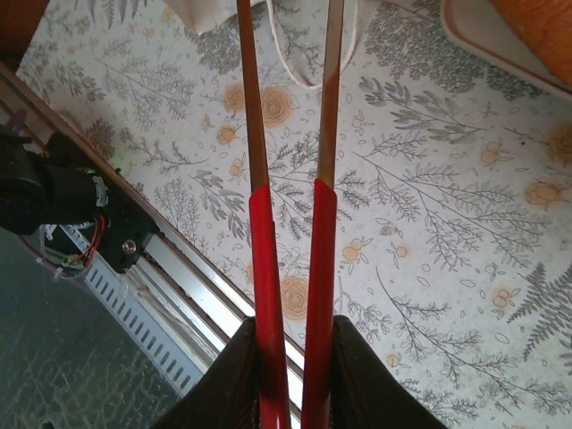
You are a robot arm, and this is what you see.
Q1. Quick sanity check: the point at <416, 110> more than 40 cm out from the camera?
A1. no

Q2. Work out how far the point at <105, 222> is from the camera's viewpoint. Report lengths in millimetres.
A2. 383 mm

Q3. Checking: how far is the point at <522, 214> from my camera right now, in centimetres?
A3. 25.2 cm

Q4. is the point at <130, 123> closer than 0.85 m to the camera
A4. yes

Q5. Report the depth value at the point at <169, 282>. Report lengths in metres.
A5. 0.367 m

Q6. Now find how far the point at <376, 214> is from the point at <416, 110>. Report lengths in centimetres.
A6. 9.1 cm

